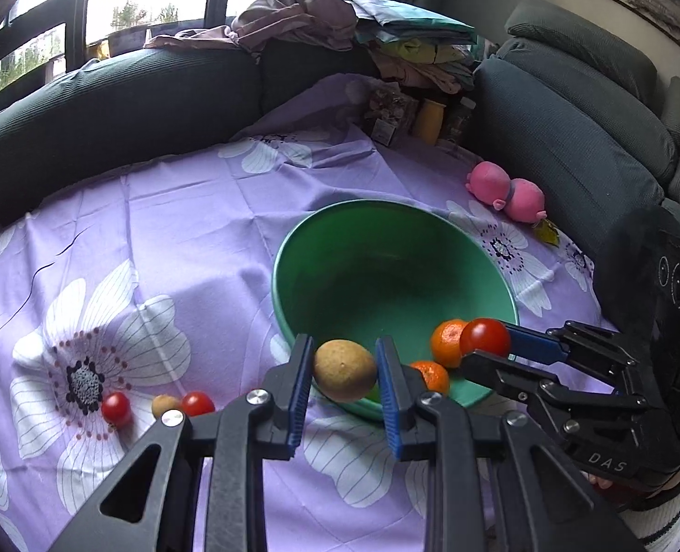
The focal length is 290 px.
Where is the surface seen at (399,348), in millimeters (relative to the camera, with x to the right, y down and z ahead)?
(55, 68, 258)

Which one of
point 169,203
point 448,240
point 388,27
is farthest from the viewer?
point 388,27

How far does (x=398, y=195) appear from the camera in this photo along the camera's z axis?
0.388 meters

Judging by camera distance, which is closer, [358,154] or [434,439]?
[434,439]

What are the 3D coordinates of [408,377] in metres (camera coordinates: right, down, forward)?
(0.023, 0.035, 0.091)

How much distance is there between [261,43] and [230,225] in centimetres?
42.4

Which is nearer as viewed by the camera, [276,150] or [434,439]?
[434,439]

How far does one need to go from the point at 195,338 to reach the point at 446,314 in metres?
0.243

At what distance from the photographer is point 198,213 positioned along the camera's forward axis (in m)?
0.328

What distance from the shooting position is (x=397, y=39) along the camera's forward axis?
44.0cm

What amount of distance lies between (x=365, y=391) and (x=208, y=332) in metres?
0.164

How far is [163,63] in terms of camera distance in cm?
34.2

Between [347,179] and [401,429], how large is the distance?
15.94 inches

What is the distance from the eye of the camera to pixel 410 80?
56.6cm

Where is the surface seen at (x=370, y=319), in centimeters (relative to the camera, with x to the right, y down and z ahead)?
(2.9, 4.3, 27.5)

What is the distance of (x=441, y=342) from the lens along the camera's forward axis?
0.237 metres

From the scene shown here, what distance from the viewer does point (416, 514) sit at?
13.9 cm

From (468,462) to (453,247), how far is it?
0.251 metres

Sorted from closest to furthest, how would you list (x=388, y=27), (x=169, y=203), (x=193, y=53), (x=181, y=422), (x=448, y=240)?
(x=181, y=422) < (x=448, y=240) < (x=169, y=203) < (x=193, y=53) < (x=388, y=27)

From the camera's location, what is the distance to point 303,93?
1.585ft

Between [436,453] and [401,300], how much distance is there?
0.242 metres

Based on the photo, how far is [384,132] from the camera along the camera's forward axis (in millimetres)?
540

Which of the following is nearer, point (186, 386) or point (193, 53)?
point (186, 386)
